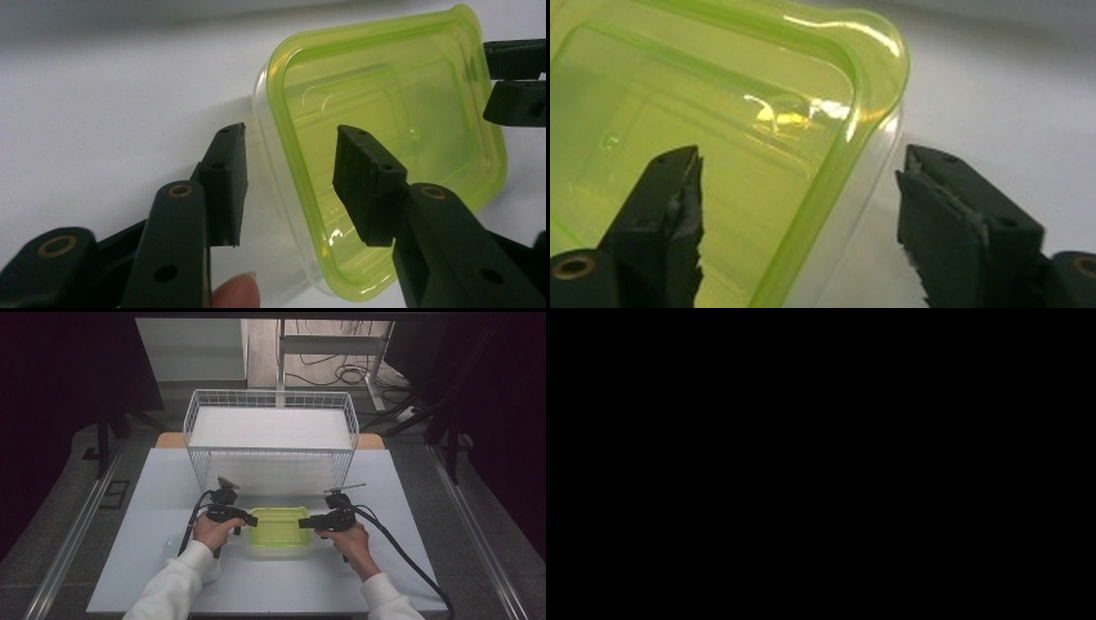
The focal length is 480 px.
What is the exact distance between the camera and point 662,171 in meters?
0.090

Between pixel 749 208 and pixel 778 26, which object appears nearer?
pixel 778 26

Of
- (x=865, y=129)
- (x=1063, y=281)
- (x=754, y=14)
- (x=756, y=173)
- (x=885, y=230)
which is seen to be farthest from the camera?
(x=756, y=173)

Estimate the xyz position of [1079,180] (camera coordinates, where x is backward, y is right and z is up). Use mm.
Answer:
(-136, 68, -7)

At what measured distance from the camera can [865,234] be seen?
0.497 ft

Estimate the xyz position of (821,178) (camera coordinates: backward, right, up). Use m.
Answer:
(-0.105, -0.001, -0.005)

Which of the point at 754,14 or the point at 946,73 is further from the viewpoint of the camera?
the point at 946,73

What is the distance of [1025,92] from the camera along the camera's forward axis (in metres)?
0.147

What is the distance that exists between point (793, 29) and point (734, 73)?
68 mm

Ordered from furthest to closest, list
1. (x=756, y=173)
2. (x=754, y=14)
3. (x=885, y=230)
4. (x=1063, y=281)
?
1. (x=756, y=173)
2. (x=885, y=230)
3. (x=754, y=14)
4. (x=1063, y=281)

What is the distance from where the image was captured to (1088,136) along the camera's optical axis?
0.453 ft

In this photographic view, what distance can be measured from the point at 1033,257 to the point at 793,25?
0.078 meters

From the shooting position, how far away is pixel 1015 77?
0.149 meters

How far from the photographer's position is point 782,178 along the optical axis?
6.55 inches

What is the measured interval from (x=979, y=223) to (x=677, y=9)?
11.6cm

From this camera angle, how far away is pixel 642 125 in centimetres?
19.2

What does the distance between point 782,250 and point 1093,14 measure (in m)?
0.113

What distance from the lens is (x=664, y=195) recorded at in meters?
0.080

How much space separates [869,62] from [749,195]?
7.9 cm

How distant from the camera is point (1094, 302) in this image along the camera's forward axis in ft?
0.216

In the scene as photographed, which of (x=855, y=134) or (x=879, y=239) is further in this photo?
(x=879, y=239)

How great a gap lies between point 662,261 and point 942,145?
0.103 meters

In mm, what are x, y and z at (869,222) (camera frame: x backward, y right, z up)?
(-152, 14, -21)
